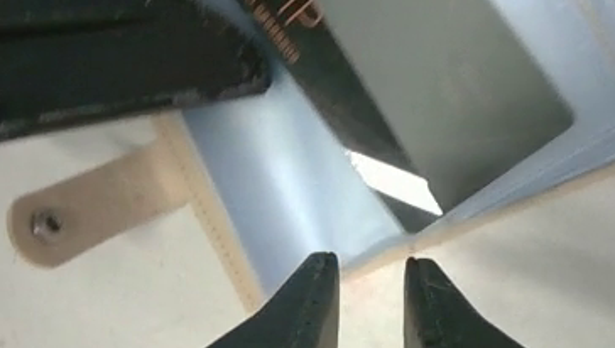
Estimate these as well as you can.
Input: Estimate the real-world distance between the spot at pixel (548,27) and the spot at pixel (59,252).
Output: 0.147 m
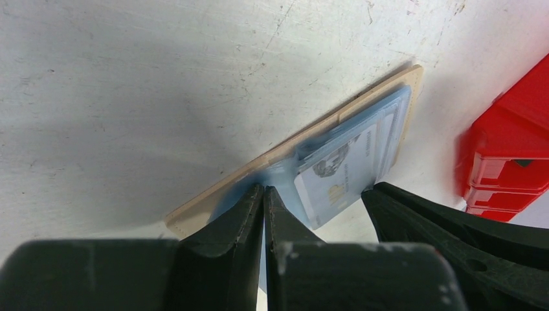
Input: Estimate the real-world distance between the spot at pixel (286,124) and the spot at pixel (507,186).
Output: 0.354 m
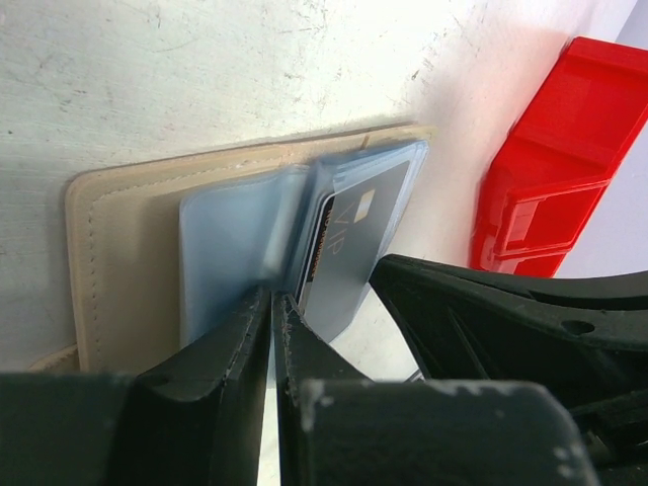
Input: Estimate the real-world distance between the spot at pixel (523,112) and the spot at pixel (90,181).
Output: 0.376 m
